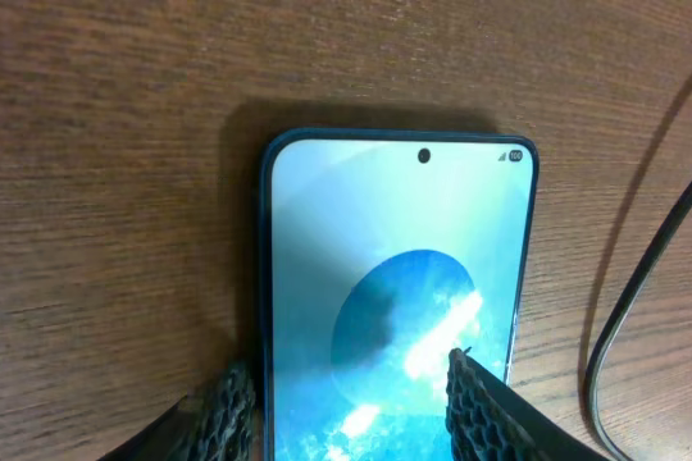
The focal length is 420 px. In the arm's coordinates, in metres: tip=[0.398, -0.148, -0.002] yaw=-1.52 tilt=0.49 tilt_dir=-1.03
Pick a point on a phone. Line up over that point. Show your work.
Phone: pixel (397, 206)
Spot straight below the gripper: (342, 371)
Offset right in the picture ≈ 0.013 m
Offset up in the picture ≈ 0.038 m
Picture right, in the arm's axes = (cos(yaw), sin(yaw)) = (cos(-1.52), sin(-1.52)) = (0.051, -0.999)
Picture up, in the arm's axes = (-sin(yaw), cos(yaw)) = (0.999, 0.051)
Move = offset right · picture right + offset up · picture up = 0.013 · (0.051, -0.999) + 0.038 · (0.999, 0.051) = (0.039, -0.011) m
Goal = tip + move = (0.398, -0.148) + (0.039, -0.011) = (0.437, -0.159) m
Distance to move = √(0.039² + (-0.011)²) = 0.041 m
Lined up before the move (within 0.02 m)? 0.041 ≥ 0.02, so no
